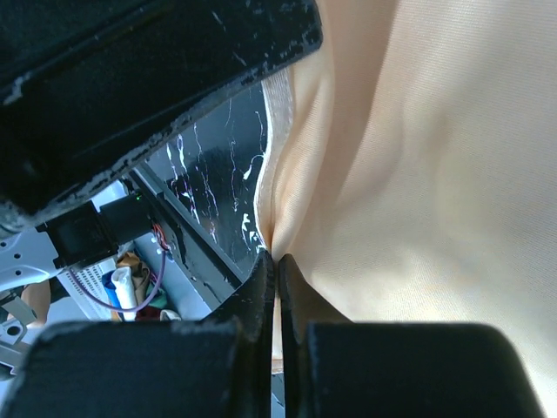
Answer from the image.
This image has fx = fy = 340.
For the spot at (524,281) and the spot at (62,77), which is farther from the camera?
the spot at (524,281)
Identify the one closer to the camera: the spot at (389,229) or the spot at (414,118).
The spot at (414,118), by the look of it.
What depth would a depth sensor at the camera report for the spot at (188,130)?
Its depth is about 28.9 cm.
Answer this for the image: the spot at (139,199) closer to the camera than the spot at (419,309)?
no
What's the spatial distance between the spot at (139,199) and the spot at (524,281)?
47.2 cm
